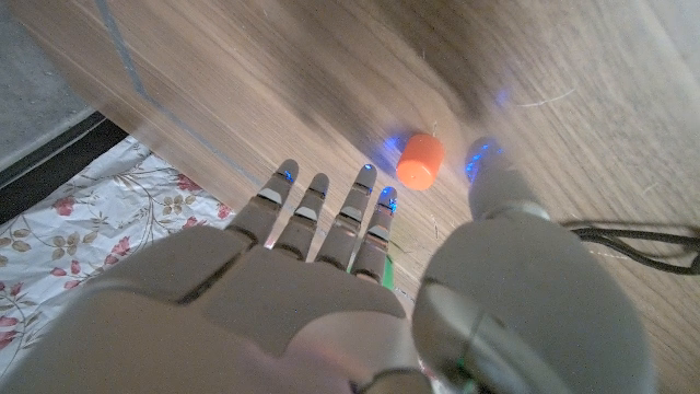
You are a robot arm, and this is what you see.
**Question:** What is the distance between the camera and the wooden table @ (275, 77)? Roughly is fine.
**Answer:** That's 0.19 m.

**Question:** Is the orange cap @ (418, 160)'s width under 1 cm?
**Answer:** No

